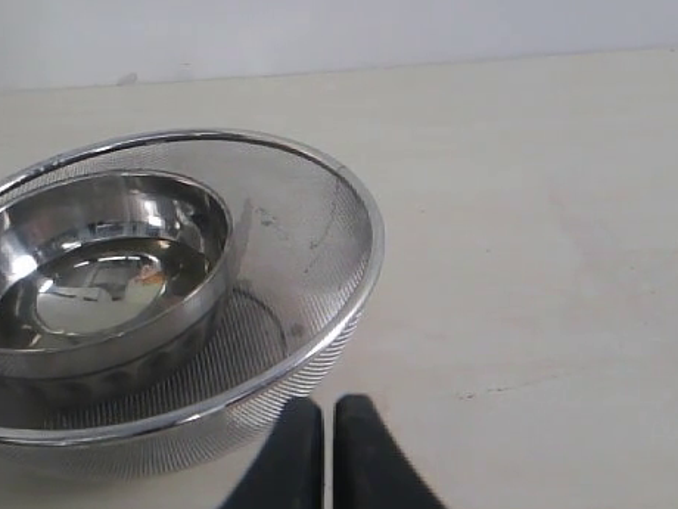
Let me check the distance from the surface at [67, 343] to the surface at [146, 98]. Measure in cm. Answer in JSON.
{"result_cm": 39.0}

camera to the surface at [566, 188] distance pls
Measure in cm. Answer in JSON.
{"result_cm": 46.4}

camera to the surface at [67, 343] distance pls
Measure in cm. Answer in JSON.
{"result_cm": 29.7}

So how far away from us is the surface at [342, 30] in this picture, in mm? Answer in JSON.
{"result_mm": 633}

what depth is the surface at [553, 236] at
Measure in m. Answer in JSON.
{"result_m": 0.422}

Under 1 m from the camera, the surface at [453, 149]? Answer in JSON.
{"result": true}

